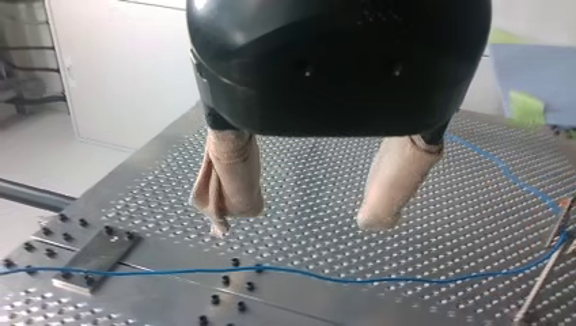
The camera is 36.8 cm above the table.
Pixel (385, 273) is 0.0 cm above the table.
